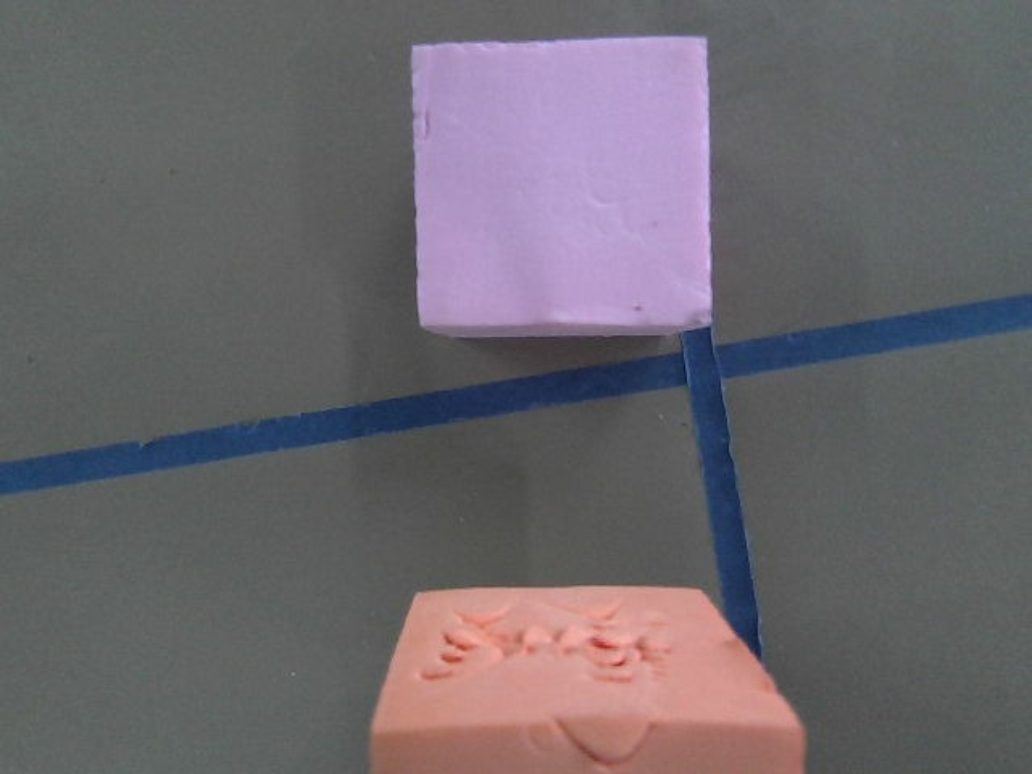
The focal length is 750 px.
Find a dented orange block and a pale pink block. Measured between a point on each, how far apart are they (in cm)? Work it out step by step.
Dented orange block: at (586, 678), depth ≈ 11.9 cm
Pale pink block: at (565, 149), depth ≈ 15.8 cm
Difference across the image ≈ 9.6 cm
Depth difference = 15.8 - 11.9 = 3.9 cm
Straight-line distance = sqrt(difference across the image^2 + depth difference^2) = sqrt(9.6^2 + 3.9^2) = 10.4 cm
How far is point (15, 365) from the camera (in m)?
0.22
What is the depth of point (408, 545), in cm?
22.1
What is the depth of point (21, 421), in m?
0.22
